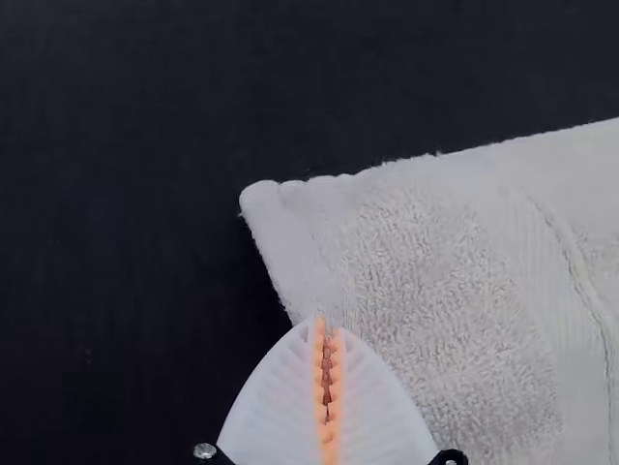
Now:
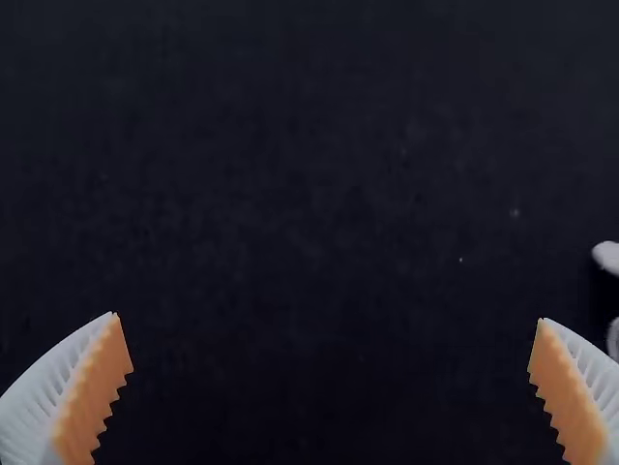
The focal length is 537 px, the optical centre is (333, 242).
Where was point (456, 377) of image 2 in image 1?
out of view
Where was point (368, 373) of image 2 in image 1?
out of view
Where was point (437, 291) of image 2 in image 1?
out of view
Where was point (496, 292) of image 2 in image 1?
out of view
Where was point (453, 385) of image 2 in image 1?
out of view
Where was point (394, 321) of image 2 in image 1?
out of view
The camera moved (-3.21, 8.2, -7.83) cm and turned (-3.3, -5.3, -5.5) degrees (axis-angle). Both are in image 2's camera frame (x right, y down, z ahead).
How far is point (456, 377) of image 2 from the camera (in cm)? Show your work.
In image 1: out of view, so can't triangulate
Depth by eye ≈ 18.6 cm
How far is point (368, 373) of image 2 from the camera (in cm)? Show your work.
In image 1: out of view, so can't triangulate
Depth by eye ≈ 18.5 cm
